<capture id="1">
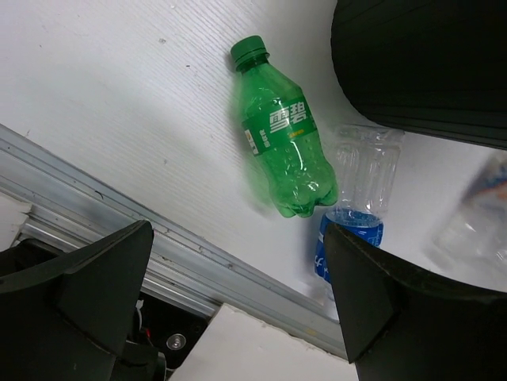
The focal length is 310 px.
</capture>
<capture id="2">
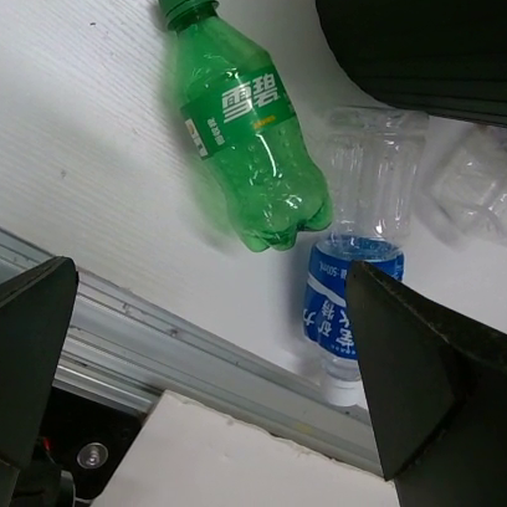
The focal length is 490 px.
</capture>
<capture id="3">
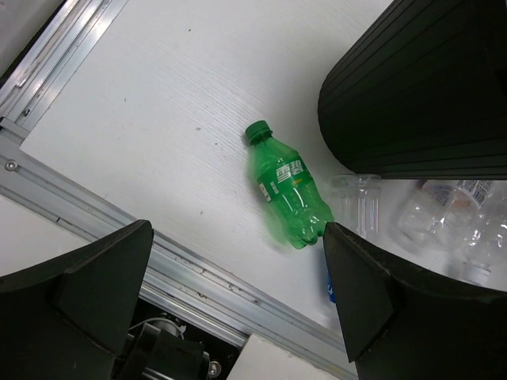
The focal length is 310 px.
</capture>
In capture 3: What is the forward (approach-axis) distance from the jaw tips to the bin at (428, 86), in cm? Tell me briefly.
About 11.9 centimeters.

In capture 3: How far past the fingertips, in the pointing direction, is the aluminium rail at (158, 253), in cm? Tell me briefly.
About 10.1 centimeters along the axis.

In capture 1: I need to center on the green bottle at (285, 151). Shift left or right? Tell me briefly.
Right, that's it.

